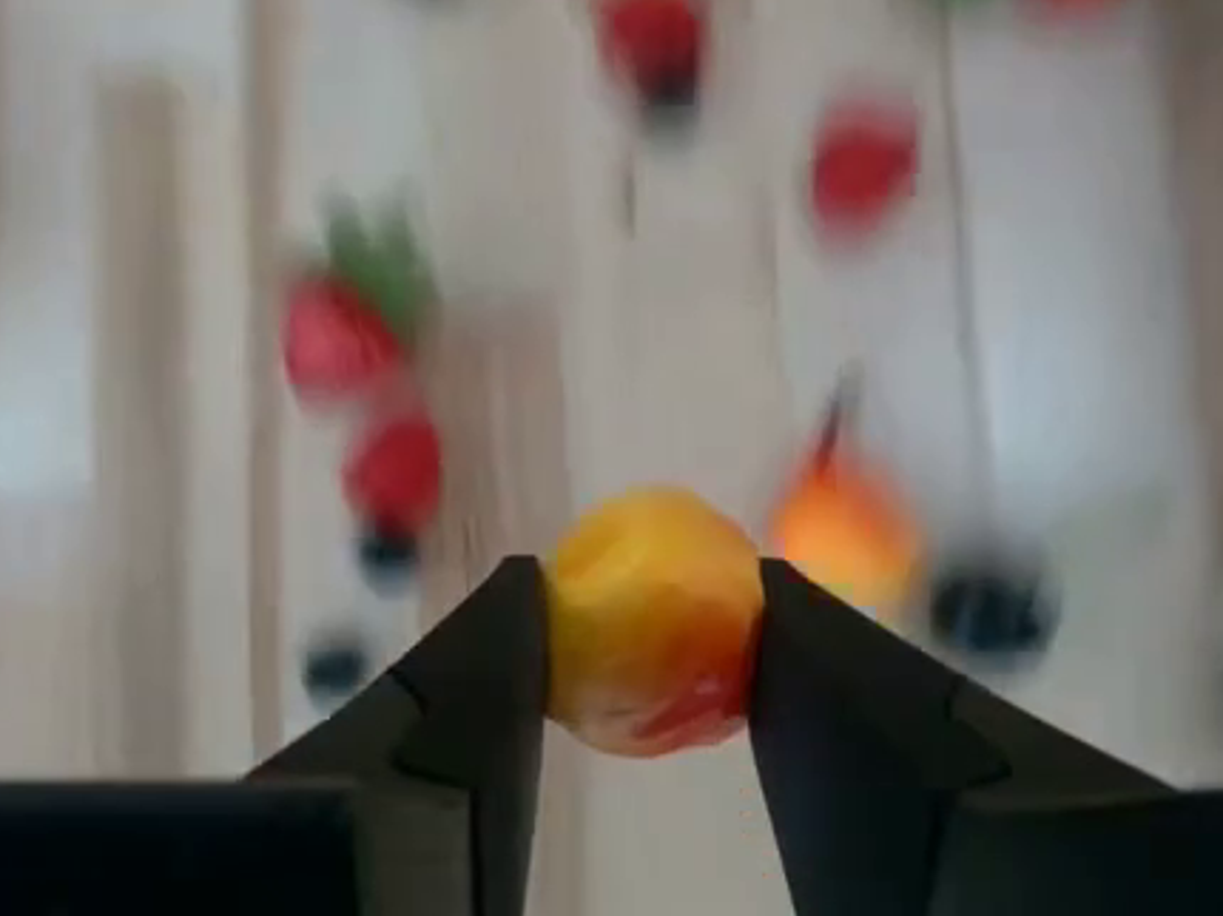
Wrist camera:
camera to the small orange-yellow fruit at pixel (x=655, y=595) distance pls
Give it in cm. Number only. 9.9
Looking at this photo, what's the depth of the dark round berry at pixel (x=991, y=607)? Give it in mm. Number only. 193
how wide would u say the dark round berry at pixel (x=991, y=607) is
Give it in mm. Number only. 26
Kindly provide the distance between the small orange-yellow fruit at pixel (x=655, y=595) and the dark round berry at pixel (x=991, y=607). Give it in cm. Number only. 12.6
